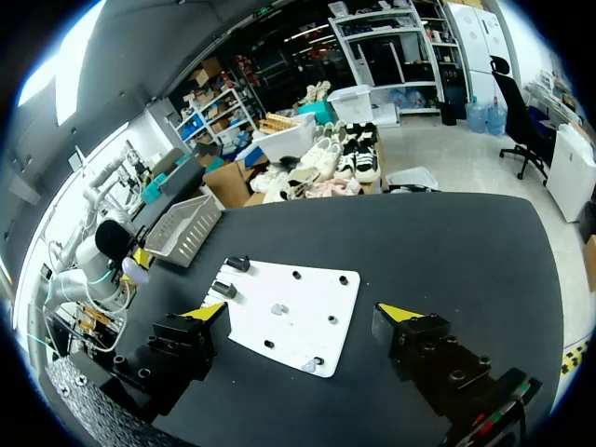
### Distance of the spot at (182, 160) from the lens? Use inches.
113.5 inches

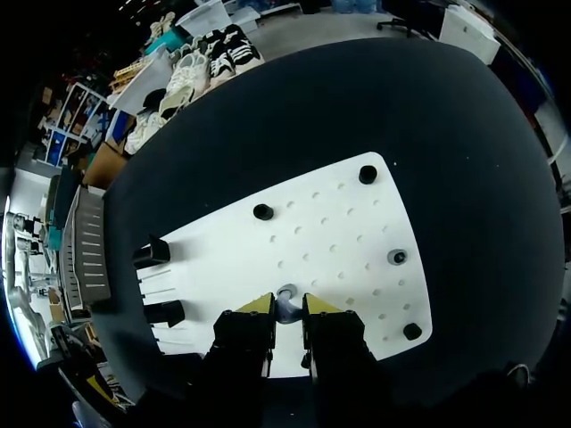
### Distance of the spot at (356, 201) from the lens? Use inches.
5.0 inches

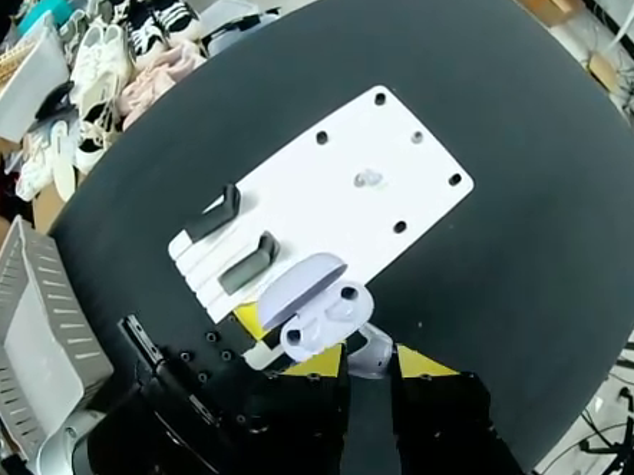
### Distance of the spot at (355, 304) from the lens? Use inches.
5.4 inches

